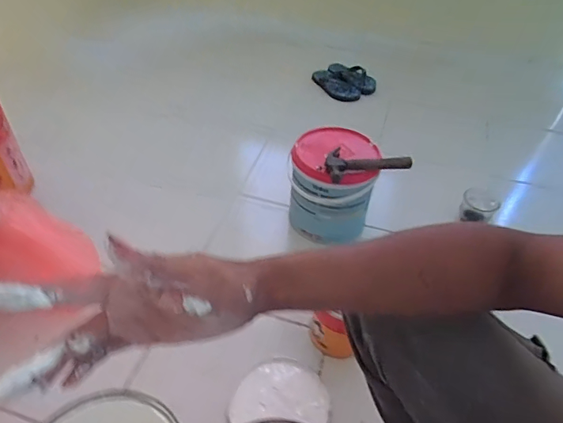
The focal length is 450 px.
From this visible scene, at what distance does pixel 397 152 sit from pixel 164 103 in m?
0.916

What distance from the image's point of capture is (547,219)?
1341 millimetres

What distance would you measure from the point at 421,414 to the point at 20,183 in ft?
3.130

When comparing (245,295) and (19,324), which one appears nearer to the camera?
(245,295)

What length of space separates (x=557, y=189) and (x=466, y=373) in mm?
1093

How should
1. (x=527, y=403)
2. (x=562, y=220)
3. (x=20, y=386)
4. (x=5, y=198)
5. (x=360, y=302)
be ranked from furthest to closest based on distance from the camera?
(x=562, y=220) > (x=5, y=198) > (x=527, y=403) > (x=360, y=302) > (x=20, y=386)

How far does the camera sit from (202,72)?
142.8 cm

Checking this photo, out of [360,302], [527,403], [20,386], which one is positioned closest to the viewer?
[20,386]

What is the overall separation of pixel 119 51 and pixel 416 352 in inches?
55.14

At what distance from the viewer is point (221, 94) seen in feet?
4.766

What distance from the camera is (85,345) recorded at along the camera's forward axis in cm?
29.5

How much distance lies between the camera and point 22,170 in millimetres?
1012

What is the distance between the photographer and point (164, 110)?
5.072 feet

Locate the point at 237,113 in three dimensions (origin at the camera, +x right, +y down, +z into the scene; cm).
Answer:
(-15.2, -33.7, 154.2)

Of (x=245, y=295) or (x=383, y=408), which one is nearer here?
(x=245, y=295)

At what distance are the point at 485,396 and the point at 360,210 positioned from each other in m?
0.513

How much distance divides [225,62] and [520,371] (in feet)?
4.031

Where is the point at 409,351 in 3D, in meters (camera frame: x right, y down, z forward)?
(0.124, 0.135, 0.431)

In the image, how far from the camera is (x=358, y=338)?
0.467 meters

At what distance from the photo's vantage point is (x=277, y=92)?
1.415m

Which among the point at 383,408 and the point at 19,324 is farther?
the point at 19,324

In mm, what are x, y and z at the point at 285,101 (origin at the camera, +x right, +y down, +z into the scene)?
(11, -353, 1437)

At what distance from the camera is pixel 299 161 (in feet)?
2.919
